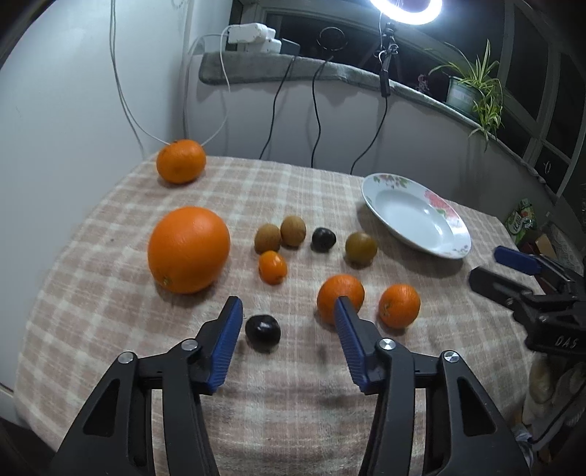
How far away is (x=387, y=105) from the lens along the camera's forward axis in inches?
16.50

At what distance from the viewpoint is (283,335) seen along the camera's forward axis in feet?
0.522

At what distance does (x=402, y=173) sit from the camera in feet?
1.780

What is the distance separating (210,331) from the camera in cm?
8.7

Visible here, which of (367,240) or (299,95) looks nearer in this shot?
(367,240)

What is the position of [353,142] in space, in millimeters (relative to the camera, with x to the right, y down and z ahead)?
(159, -248, 498)

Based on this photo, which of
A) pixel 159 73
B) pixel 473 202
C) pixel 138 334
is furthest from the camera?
pixel 473 202

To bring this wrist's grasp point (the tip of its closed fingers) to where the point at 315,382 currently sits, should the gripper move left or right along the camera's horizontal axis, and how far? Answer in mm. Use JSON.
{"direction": "right", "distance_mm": 19}

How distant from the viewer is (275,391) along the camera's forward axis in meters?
0.126

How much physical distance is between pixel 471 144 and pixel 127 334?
31.69 inches

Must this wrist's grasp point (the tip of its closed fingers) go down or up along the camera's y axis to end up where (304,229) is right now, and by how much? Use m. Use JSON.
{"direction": "up", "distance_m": 0.049}

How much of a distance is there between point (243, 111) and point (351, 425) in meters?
0.568

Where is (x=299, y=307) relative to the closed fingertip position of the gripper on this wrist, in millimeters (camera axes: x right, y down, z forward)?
(8, 17, 48)

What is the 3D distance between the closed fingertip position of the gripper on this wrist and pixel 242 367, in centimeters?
5.9

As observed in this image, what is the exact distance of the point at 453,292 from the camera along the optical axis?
0.692 feet

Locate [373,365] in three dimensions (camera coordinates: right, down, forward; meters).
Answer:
(0.031, 0.045, 0.070)

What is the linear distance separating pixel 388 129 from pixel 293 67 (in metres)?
0.267

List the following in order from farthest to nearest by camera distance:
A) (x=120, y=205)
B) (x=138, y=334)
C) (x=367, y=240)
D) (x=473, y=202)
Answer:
1. (x=473, y=202)
2. (x=120, y=205)
3. (x=367, y=240)
4. (x=138, y=334)

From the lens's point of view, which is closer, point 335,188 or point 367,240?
point 367,240

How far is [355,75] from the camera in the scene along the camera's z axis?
1.225ft

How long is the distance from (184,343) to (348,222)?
24.0cm

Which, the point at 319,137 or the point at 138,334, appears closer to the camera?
the point at 138,334

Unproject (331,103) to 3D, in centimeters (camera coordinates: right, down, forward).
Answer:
(9.5, -31.8, 43.2)

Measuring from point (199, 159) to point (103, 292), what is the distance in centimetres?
20.9

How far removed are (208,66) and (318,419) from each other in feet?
1.936

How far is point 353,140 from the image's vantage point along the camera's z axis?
0.494m

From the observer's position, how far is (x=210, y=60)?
1.139ft
